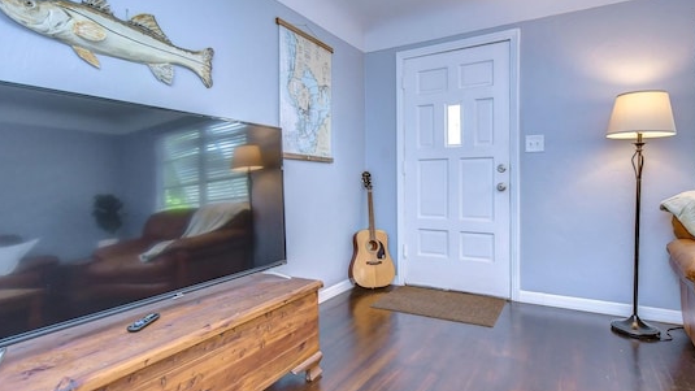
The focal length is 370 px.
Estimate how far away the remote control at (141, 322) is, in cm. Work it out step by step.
Edge pixels: (127, 331), (159, 314)
Real size across the line of sight ~ 12.6 cm
Size in pixels = sqrt((159 - 127)**2 + (331 - 314)**2) = 36 px
Depth = focal length * real size / size in pixels = 370 * 12.6 / 36 = 129.5 cm
